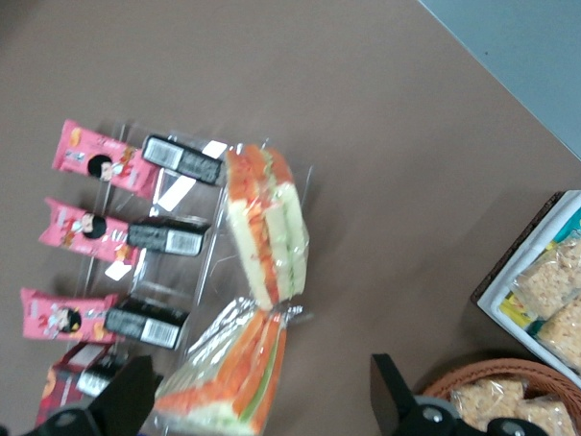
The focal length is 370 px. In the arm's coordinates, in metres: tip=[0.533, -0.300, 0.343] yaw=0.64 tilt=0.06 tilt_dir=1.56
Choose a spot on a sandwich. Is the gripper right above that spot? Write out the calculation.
Sandwich: pixel (232, 375)
Going straight down, the gripper lands at: (271, 279)
Gap right in the picture ~ -0.030 m
Gap up in the picture ~ -0.062 m
Picture right, in the arm's axes = (cos(yaw), sin(yaw)) = (cos(0.64), sin(0.64)) = (0.802, 0.597)
Picture up, in the arm's axes = (-sin(yaw), cos(yaw)) = (-0.597, 0.802)
Move = gap right * picture right + gap up * picture up = -0.030 * (0.802, 0.597) + (-0.062) * (-0.597, 0.802) = (0.013, -0.068) m
New position = tip + move = (0.533, -0.300) + (0.013, -0.068) = (0.546, -0.368) m
Distance to move = sqrt(0.013**2 + (-0.068)**2) = 0.069 m
Lined up (within 0.02 m)? 0.069 >= 0.02, so no
